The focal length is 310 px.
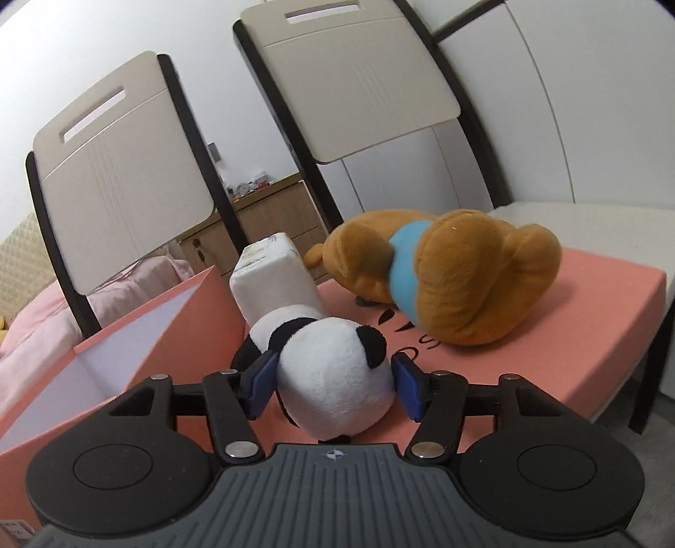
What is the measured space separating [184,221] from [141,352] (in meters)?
0.209

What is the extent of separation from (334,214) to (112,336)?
387 millimetres

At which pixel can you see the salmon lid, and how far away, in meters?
(591, 320), 0.139 meters

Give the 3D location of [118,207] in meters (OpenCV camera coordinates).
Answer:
(-0.335, -0.116, 0.396)

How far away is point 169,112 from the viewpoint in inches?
15.13

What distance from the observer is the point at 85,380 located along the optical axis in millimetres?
374

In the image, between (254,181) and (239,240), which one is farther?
(254,181)

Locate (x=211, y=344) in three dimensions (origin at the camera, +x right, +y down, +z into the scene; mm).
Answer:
(-102, 51, 244)

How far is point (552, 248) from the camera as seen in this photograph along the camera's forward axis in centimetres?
14.3

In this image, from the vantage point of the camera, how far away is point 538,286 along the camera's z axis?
14.8cm

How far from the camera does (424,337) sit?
0.212 m

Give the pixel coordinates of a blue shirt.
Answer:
(404, 270)

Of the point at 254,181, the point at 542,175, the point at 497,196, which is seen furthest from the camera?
the point at 254,181

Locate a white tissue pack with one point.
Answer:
(274,274)

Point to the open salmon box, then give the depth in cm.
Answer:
(139,337), 39.8 cm

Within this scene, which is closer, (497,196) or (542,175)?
(542,175)

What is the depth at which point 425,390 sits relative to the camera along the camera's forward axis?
98 mm

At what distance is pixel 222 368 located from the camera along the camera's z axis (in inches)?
9.44

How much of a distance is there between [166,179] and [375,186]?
89.0cm

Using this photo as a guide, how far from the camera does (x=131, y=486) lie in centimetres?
4.1

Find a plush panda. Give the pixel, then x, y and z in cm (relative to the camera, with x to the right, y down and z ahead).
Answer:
(333, 379), at (-0.1, 3.9, 12.3)

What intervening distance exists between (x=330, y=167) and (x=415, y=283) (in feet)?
4.138
